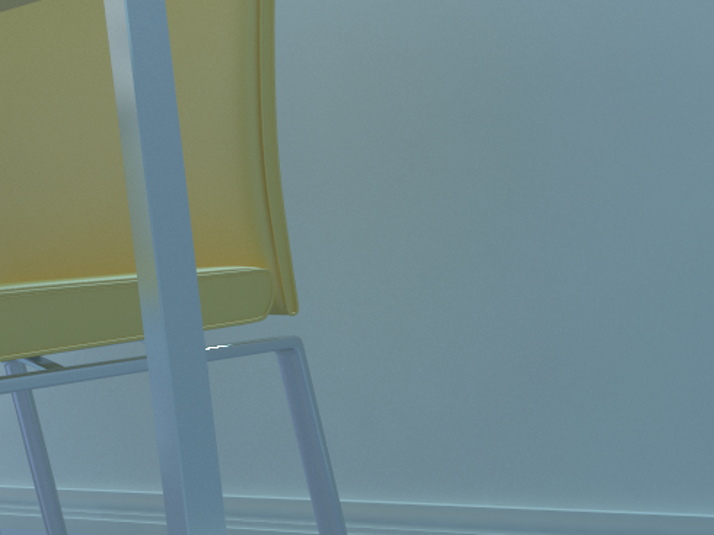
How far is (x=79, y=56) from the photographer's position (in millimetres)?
1127

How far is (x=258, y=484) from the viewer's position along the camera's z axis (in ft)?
5.42

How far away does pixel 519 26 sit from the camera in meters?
1.41

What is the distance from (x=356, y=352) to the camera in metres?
1.55

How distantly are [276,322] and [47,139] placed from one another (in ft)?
1.77

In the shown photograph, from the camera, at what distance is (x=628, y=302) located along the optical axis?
1.37 m

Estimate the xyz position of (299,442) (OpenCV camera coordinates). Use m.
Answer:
(-0.05, 0.14, 1.02)

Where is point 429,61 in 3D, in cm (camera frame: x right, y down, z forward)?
(8, -23, 147)

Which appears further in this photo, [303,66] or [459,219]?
[303,66]

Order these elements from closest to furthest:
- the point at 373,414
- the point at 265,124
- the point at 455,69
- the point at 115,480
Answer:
the point at 265,124 → the point at 455,69 → the point at 373,414 → the point at 115,480

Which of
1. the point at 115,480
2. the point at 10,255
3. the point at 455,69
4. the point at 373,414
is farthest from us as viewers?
the point at 115,480

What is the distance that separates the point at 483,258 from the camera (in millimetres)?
1451

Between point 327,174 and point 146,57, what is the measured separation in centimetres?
89

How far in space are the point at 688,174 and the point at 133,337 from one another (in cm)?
68

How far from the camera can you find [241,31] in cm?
100

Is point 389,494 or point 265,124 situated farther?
point 389,494

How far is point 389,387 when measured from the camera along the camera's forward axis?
1.53 m

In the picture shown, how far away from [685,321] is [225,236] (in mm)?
547

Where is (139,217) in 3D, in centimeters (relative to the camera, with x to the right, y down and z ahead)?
(-11, -3, 66)

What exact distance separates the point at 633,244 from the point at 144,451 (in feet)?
2.46

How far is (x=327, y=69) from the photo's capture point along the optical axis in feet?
5.06

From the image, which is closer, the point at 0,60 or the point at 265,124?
the point at 265,124

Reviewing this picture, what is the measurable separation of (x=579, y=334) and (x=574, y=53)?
0.29m
